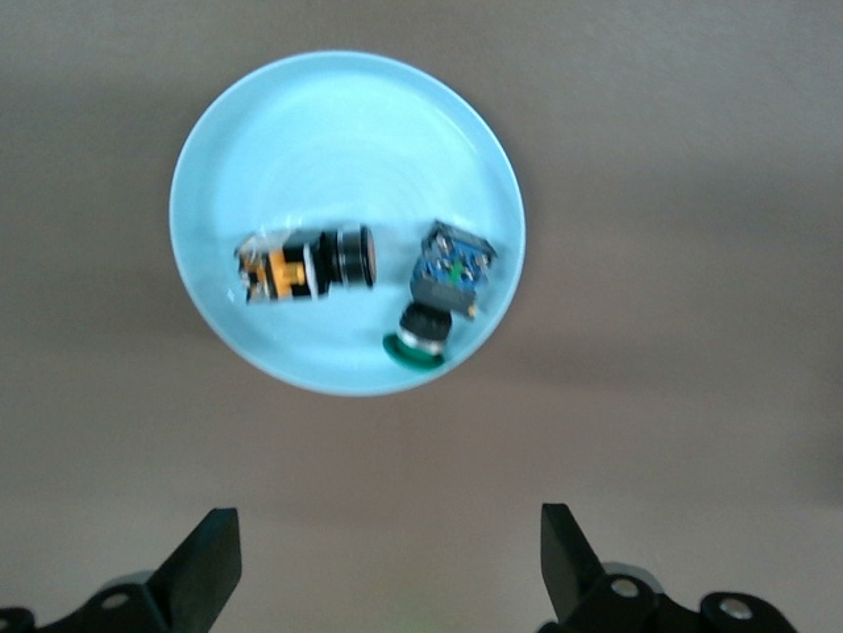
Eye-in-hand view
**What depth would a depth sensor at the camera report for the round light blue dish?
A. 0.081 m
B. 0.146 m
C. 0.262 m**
C.

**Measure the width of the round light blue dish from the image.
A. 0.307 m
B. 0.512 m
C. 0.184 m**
C.

